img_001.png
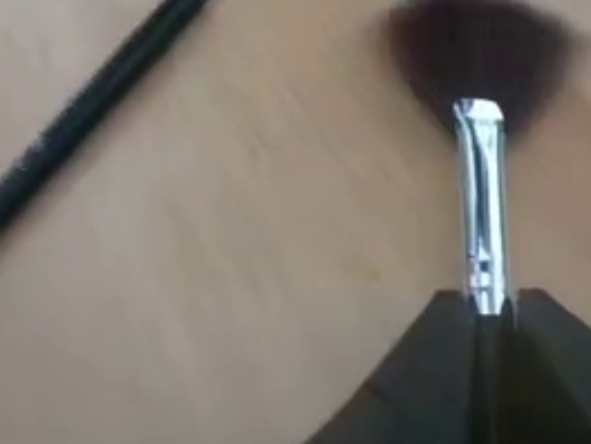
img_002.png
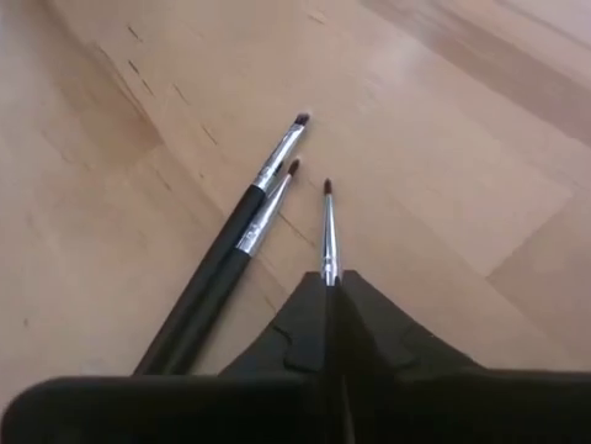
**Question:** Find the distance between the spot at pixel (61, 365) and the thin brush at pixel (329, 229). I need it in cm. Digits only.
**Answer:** 7.0

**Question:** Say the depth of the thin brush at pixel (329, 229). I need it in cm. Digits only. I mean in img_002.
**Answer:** 10.5

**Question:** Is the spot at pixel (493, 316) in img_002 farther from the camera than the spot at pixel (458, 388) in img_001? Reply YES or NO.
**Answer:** YES

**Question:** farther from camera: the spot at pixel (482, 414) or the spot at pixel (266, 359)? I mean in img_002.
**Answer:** spot at pixel (266, 359)

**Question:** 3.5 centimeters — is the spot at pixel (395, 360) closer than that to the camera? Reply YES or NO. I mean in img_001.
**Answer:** NO

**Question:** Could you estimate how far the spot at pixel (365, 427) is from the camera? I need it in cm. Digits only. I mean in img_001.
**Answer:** 6.6

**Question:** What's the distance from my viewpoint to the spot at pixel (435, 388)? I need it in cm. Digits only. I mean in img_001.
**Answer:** 7.3

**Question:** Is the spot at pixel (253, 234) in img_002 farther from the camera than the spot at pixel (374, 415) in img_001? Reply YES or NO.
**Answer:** YES

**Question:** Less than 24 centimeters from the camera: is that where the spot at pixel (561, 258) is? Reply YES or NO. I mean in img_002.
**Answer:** YES

